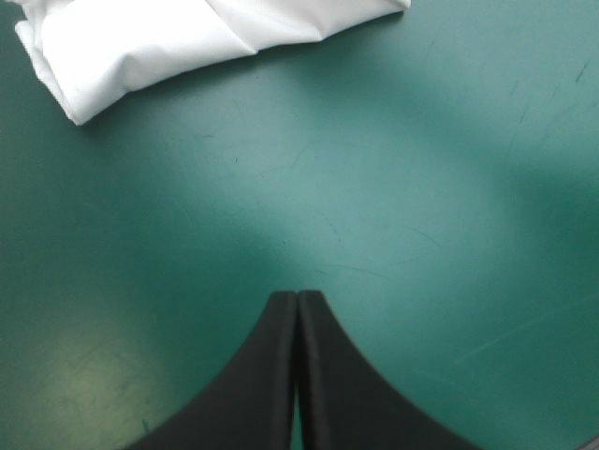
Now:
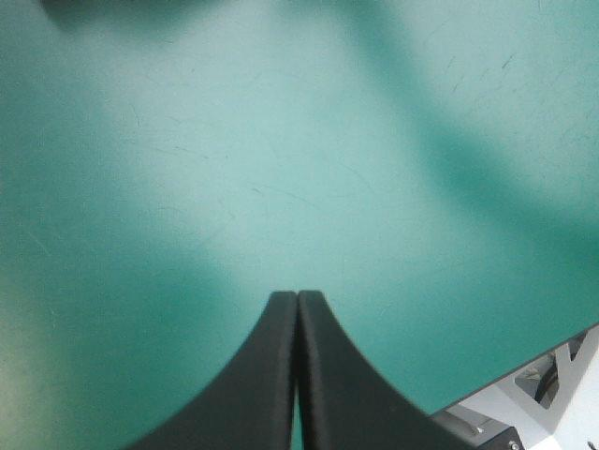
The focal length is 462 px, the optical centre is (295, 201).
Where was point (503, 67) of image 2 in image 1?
[576, 80]
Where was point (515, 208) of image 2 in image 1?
out of view
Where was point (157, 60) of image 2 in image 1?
[202, 159]
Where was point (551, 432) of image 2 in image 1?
out of view
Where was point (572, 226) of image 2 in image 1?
out of view
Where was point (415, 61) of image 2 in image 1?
[471, 97]
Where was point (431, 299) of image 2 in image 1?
[527, 356]
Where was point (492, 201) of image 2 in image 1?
[584, 236]
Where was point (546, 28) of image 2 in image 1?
out of view
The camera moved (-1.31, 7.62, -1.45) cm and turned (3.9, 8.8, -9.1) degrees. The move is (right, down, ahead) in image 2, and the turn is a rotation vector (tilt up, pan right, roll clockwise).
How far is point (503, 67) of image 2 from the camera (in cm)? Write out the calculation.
Same point in image 1: (576, 80)
Lens distortion: small
With the camera's turn undone = (576, 80) rotated by (-3.9, -8.8, 9.1) degrees = (496, 157)
Parallax in y = 157 - 67 = 90 px
Pixels from centre = 157 - 201 = -44 px
Depth = (focal length × move down - pixels from centre × move ahead) / parallax = (462 × 7.62 - (-44) × (-1.45)) / 90 = (3520.44 - 63.8) / 90 = 3456.64 / 90 = 38.4 cm
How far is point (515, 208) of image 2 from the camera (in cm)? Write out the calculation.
Same point in image 1: out of view, so can't triangulate
Depth by eye ≈ 37.2 cm
